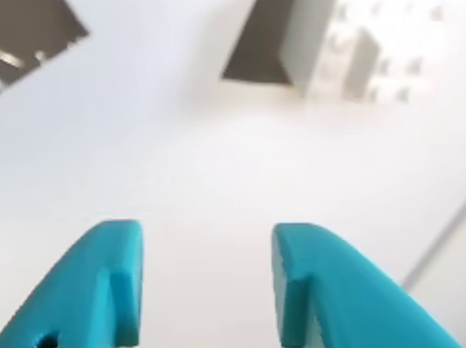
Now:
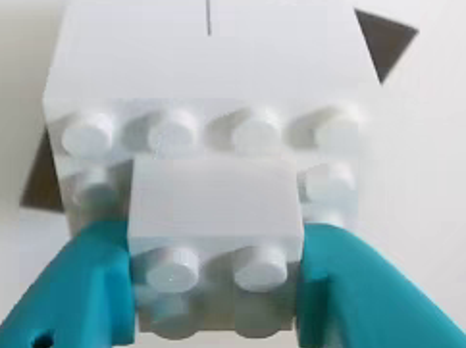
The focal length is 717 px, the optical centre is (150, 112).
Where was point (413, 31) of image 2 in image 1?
out of view
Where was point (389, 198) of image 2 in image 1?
[458, 53]
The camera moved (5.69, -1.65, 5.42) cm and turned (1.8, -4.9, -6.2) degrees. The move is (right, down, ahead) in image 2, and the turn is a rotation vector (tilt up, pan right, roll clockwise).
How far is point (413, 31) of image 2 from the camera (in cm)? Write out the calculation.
Match in image 1: out of view, so can't triangulate
Depth by eye ≈ 11.4 cm
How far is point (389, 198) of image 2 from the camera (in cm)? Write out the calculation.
Match in image 1: (458, 53)
Lens distortion: small
Without the rotation = (458, 53) rotated by (-1.8, 4.9, 6.2) degrees = (537, 112)
Shift in x = 537 - 389 = 148 px
Pixels from centre = 537 - 150 = 387 px
Depth = (focal length × move right - pixels from centre × move ahead) / shift = (717 × 5.69 - 387 × 5.42) / 148 = (4079.73 - 2097.54) / 148 = 1982.19 / 148 = 13.4 cm
